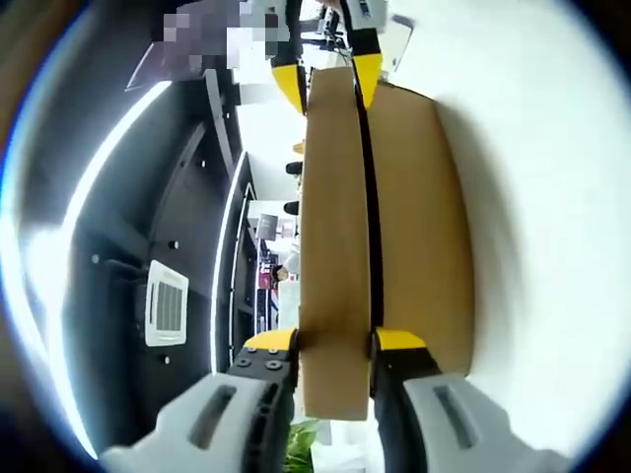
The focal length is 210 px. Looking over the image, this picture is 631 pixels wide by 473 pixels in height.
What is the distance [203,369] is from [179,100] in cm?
437.2

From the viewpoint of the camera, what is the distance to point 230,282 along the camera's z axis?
4.330 meters

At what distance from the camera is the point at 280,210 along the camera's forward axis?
5523 millimetres

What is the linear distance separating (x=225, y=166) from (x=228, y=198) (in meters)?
0.732

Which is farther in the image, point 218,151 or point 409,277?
point 218,151

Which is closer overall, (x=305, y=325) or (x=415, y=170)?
(x=305, y=325)

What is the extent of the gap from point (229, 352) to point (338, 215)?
5.094 m

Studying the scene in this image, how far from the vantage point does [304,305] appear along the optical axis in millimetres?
116

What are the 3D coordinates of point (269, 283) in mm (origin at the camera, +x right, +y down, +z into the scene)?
(-1021, 754, 3326)

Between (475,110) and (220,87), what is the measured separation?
4659 mm

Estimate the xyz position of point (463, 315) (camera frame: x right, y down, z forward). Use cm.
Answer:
(10.9, 6.3, 13.6)

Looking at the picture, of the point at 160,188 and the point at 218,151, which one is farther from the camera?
the point at 218,151

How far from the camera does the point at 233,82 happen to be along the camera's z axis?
3055 mm

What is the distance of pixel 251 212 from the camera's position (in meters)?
5.414

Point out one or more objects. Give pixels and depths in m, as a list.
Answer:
- raised brown cardboard lid (334, 246): 0.121 m
- brown cardboard shoe box (414, 227): 0.146 m

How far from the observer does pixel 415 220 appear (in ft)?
0.482

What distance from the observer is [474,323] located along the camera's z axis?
134 millimetres

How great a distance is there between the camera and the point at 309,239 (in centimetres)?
12.3
